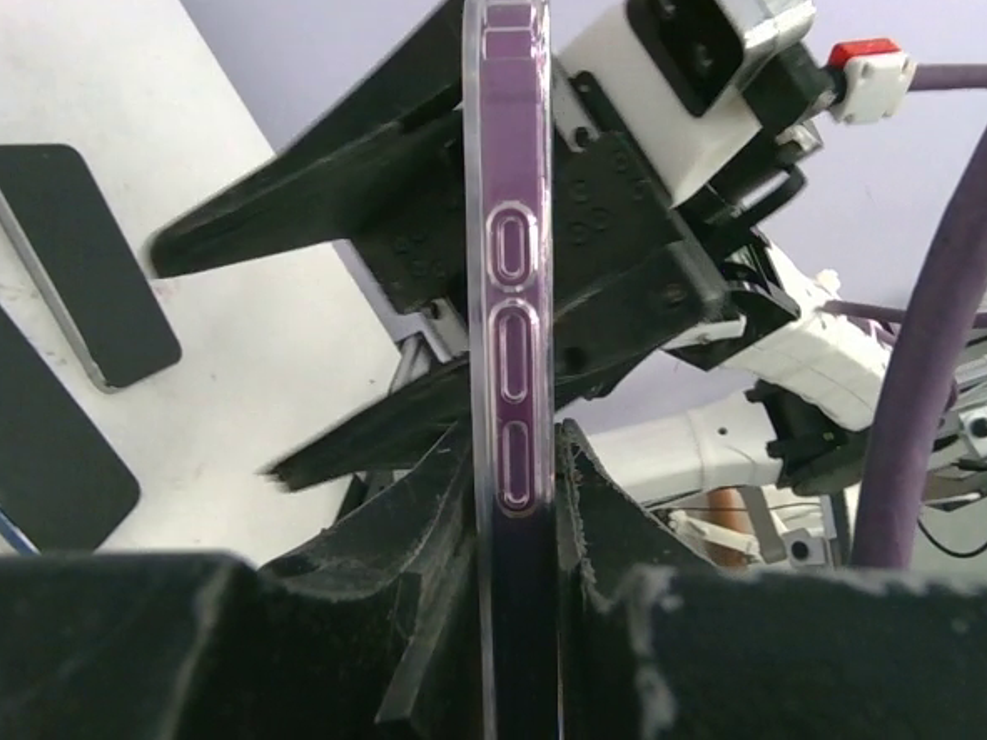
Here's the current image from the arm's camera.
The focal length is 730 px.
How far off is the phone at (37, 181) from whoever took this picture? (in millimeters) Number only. 403
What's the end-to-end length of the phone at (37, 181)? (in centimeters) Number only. 14.5
